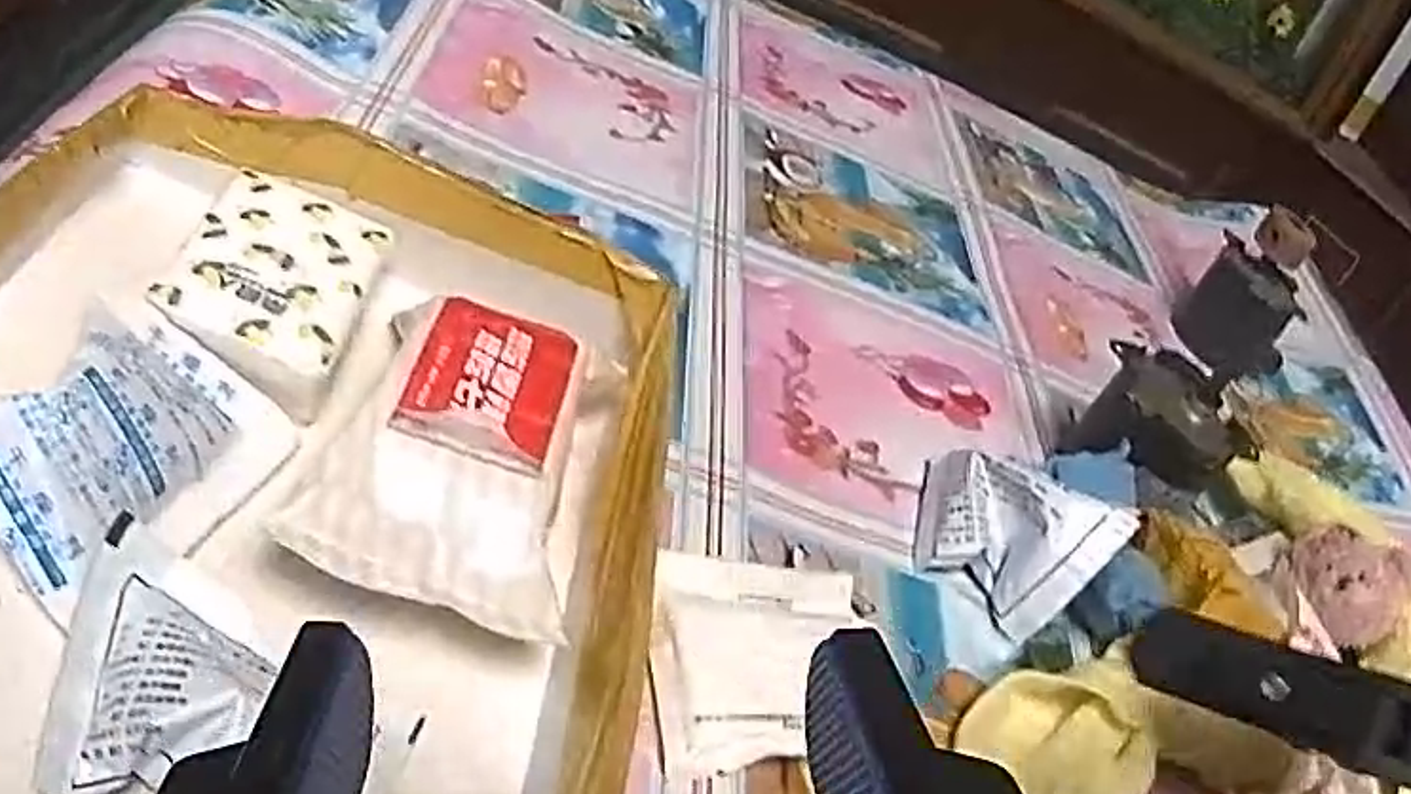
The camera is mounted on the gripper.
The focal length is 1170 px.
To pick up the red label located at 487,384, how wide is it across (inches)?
1.6 in.

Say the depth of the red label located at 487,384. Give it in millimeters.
299 mm.

